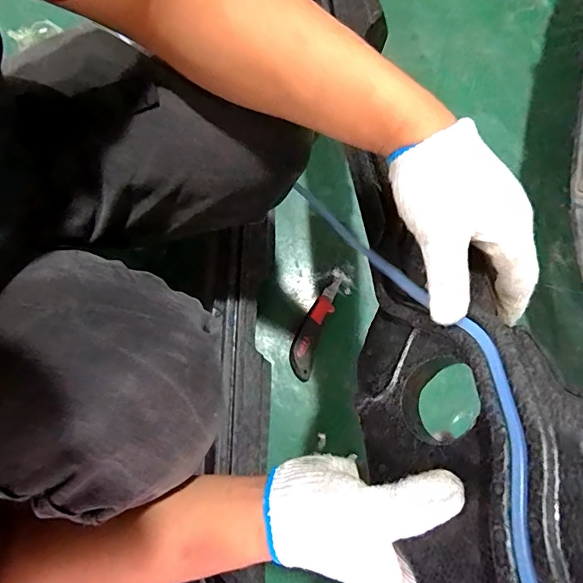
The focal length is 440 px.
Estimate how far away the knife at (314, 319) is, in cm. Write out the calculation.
Edges: (337, 269), (296, 378)
True size parallel to the image plane ≈ 18.7 cm
Size in pixels = √((337 − 296)² + (378 − 269)²) = 116 px
Depth = focal length × true size ÷ size in pixels = 440 × 18.7 ÷ 116 = 70.9 cm
